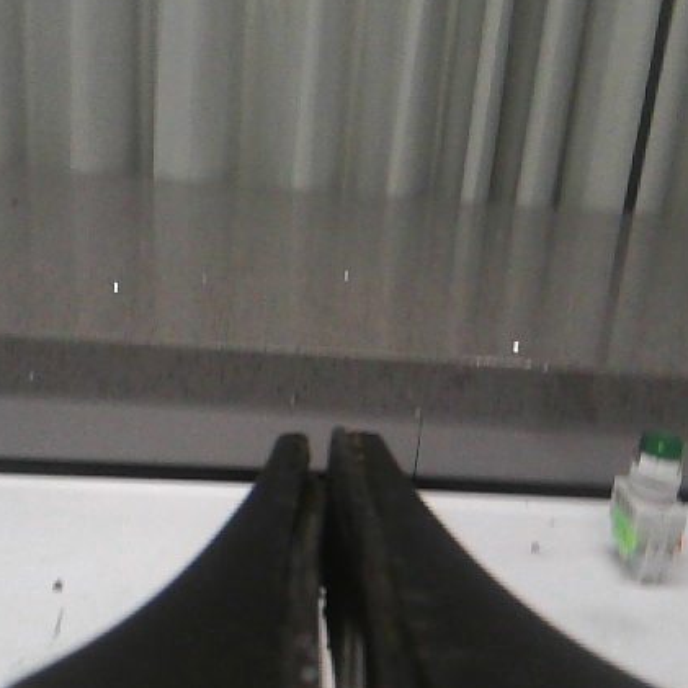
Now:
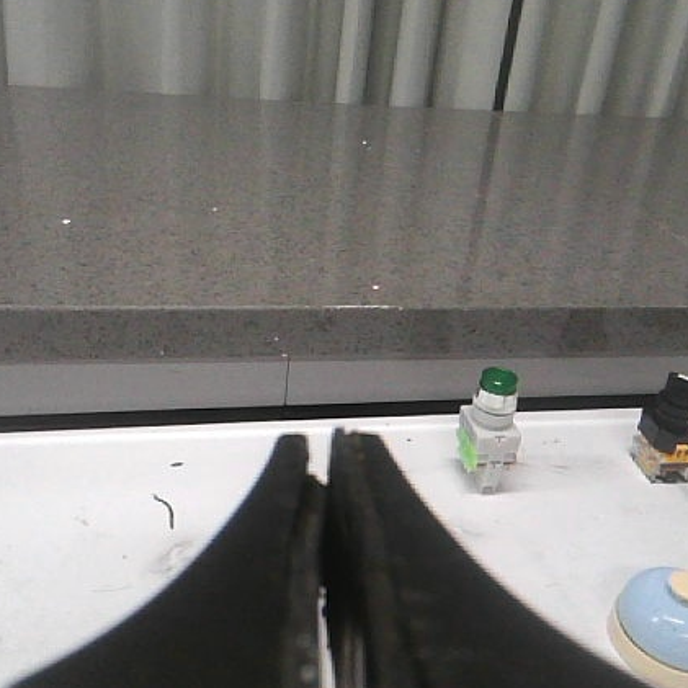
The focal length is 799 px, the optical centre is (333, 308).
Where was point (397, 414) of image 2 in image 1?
[540, 493]
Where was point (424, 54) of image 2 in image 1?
[550, 156]
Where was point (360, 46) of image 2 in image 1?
[486, 147]
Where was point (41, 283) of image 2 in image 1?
[177, 327]
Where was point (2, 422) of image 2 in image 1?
[126, 468]
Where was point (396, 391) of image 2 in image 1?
[536, 465]
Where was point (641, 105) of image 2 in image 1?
out of view
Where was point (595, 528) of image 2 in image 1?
out of view
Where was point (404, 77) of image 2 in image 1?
[530, 178]
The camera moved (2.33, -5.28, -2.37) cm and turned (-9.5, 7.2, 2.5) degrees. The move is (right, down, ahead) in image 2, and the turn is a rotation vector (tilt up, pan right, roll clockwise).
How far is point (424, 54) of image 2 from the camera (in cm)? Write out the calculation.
Match in image 1: (550, 156)
Lens distortion: small
Without the rotation = (550, 156) rotated by (9.5, -7.2, -2.5) degrees = (443, 11)
Disparity in y = 11 - 54 = -43 px
Pixels from centre = 11 - 308 = -297 px
Depth = (focal length * move down - pixels from centre * move ahead) / disparity = (799 * (-5.28) - (-297) * (-2.37)) / (-43) = (-4218.72 - 703.89) / (-43) = -4922.61 / (-43) = 114.5 cm
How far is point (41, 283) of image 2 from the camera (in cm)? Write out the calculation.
Match in image 1: (177, 327)
Lens distortion: small
Without the rotation = (177, 327) rotated by (9.5, -7.2, -2.5) degrees = (65, 201)
Disparity in y = 201 - 283 = -82 px
Pixels from centre = 201 - 308 = -107 px
Depth = (focal length * move down - pixels from centre * move ahead) / disparity = (799 * (-5.28) - (-107) * (-2.37)) / (-82) = (-4218.72 - 253.59) / (-82) = -4472.31 / (-82) = 54.5 cm
